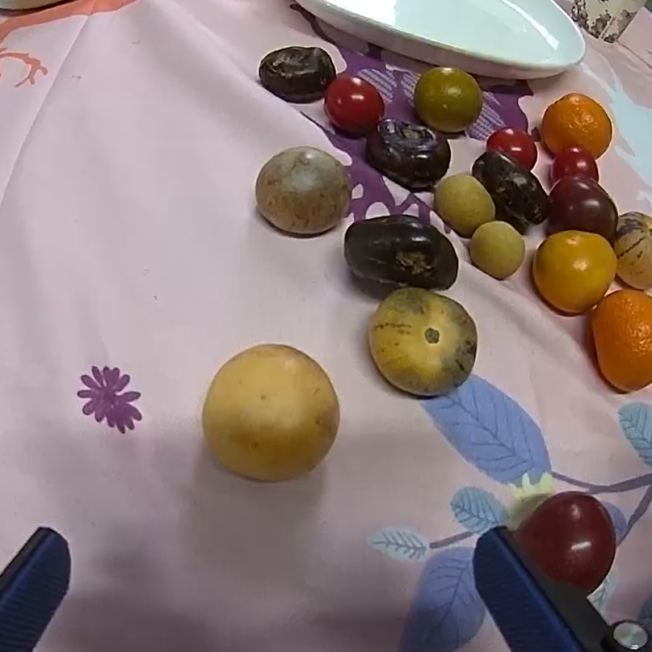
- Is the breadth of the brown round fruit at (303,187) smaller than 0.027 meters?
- No.
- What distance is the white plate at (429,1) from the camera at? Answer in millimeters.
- 301 millimeters or so.
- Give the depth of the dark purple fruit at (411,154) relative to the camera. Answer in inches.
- The depth is 8.2 inches.
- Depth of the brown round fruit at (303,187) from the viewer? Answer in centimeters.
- The brown round fruit at (303,187) sits about 19.1 centimeters away.
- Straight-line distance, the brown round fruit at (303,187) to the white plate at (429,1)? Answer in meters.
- ~0.287 meters
